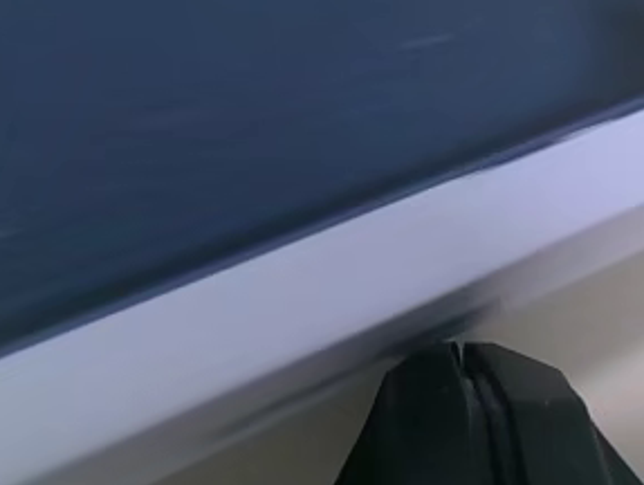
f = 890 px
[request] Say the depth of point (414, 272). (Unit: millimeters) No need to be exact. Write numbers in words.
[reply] Seventy-eight millimetres.
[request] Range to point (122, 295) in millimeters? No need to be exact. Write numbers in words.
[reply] Seventy-four millimetres.
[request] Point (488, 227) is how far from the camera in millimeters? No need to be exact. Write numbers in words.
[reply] Eighty-one millimetres.
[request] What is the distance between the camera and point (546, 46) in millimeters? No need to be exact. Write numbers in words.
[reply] Ninety millimetres.
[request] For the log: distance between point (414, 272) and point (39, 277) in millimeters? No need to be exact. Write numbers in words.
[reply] Thirty-one millimetres.
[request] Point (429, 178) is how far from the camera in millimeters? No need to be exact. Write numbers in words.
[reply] Eighty-three millimetres.
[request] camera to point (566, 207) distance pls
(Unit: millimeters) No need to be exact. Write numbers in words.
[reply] Eighty-three millimetres.
